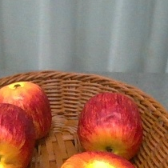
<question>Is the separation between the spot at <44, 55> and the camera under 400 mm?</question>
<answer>No</answer>
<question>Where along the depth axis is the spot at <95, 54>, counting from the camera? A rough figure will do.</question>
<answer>Around 680 mm.</answer>
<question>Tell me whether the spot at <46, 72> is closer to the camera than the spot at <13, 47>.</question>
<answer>Yes</answer>
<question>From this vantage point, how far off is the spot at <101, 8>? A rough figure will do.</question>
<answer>That's 644 mm.</answer>
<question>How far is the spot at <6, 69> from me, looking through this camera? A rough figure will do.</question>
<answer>Roughly 677 mm from the viewpoint.</answer>
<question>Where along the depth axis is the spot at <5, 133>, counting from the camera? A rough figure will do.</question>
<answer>The camera is 281 mm from the spot at <5, 133>.</answer>
